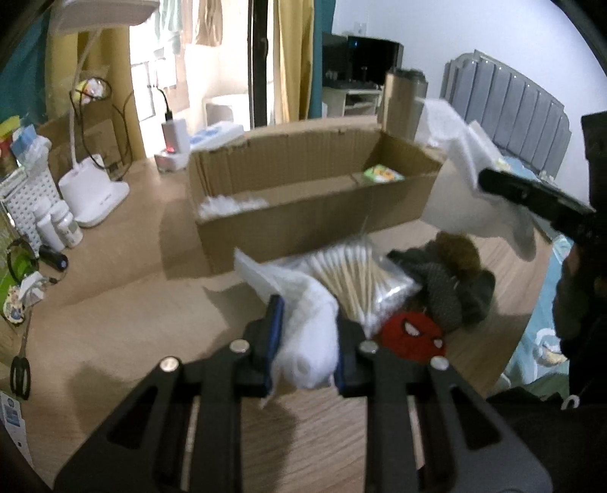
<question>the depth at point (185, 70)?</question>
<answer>162.9 centimeters.</answer>
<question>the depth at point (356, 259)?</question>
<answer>16.8 centimeters.</answer>
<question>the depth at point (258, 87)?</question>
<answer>104.5 centimeters.</answer>
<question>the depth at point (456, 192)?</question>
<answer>14.5 centimeters.</answer>
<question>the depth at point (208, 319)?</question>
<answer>16.3 centimeters.</answer>
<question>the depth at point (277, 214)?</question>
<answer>16.2 centimeters.</answer>
